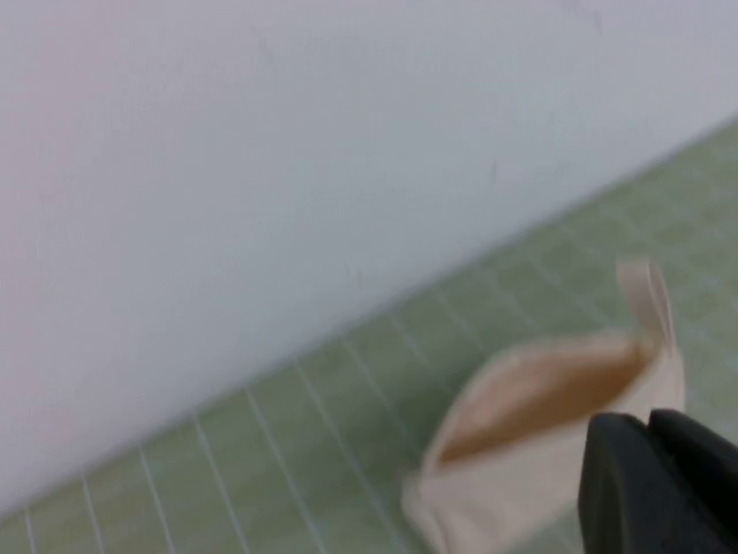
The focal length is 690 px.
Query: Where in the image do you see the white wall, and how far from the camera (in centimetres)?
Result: (x=287, y=151), 50 centimeters
